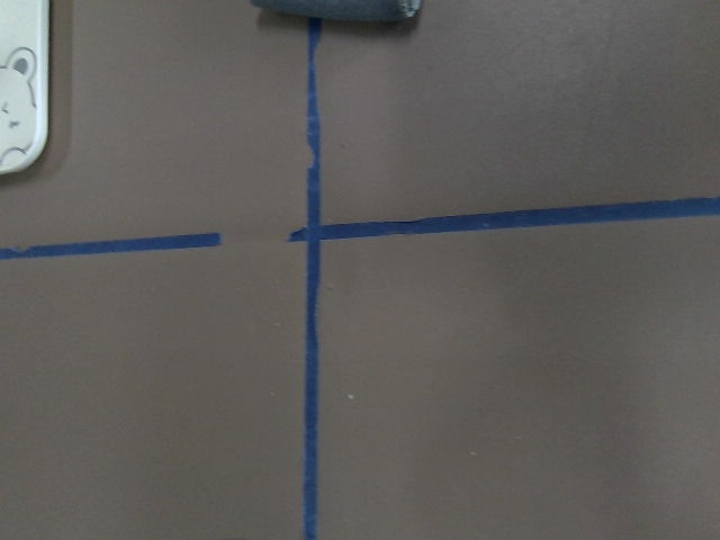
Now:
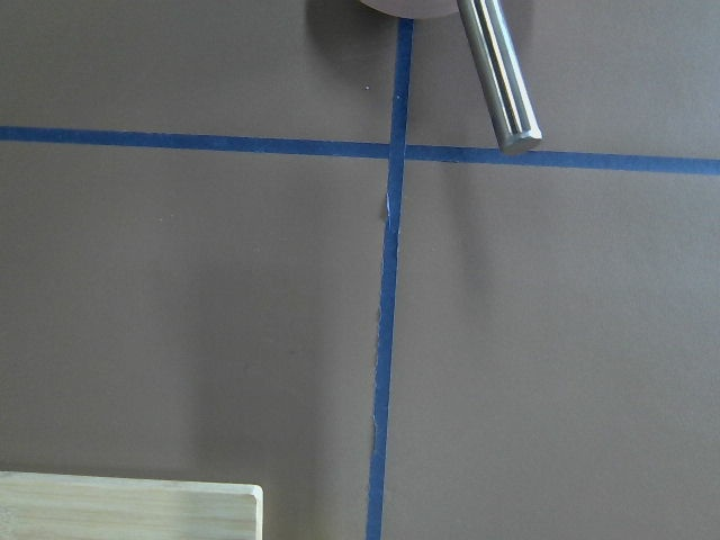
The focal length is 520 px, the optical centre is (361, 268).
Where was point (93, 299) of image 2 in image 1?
[653, 413]
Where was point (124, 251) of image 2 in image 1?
[690, 349]
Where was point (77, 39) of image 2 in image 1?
[589, 99]
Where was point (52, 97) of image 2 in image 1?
[565, 170]
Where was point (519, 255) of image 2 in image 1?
out of view
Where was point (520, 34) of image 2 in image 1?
out of view
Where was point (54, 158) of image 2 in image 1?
[577, 241]
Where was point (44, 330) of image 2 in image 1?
[587, 453]
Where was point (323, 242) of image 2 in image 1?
out of view
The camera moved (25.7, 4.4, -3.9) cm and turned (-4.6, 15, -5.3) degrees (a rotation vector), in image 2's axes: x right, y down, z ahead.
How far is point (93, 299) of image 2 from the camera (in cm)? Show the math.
Match in image 1: (653, 413)
Lens distortion: small
Without the rotation = (653, 413) rotated by (4.6, -15, 5.3) degrees = (480, 374)
Shift in x = 480 - 93 = 387 px
Pixels from centre = 480 - 361 = 119 px
Depth = (focal length × move right - pixels from centre × move ahead) / shift = (520 × 25.7 - 119 × (-3.9)) / 387 = (13364 - (-464.1)) / 387 = 13828.1 / 387 = 35.7 cm
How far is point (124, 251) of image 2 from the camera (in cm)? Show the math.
Match in image 1: (690, 349)
Lens distortion: small
Without the rotation = (690, 349) rotated by (4.6, -15, 5.3) degrees = (515, 320)
Shift in x = 515 - 124 = 391 px
Pixels from centre = 515 - 361 = 154 px
Depth = (focal length × move right - pixels from centre × move ahead) / shift = (520 × 25.7 - 154 × (-3.9)) / 391 = (13364 - (-600.6)) / 391 = 13964.6 / 391 = 35.7 cm
